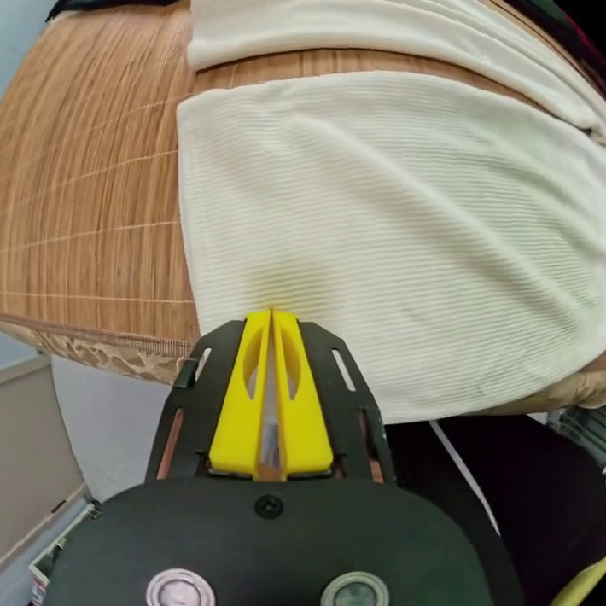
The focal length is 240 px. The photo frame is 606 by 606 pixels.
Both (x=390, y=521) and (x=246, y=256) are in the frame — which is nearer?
(x=390, y=521)

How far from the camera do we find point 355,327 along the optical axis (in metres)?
0.159

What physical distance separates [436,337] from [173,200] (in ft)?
0.738

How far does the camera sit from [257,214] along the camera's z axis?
0.520 ft

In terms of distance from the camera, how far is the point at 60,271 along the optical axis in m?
0.170

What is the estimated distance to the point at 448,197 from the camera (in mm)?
151

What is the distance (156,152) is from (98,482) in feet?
6.076

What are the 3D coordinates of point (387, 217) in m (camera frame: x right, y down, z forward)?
(0.058, -0.058, 0.155)

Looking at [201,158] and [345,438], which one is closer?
[345,438]

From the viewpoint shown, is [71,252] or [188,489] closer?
[188,489]

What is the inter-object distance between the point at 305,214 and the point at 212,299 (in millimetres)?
88

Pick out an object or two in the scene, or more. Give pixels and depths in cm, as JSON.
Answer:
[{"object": "wooden table", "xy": [78, 192], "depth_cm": 16.4}, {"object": "white ribbed pants", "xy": [410, 226], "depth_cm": 15.6}]

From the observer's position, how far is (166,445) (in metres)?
0.056

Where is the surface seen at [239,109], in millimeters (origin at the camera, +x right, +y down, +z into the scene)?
(-44, -153, 150)

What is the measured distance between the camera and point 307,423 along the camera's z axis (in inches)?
2.76

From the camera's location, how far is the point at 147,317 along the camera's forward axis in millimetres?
173

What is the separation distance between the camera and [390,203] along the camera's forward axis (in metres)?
0.154

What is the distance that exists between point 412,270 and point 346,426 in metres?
0.121
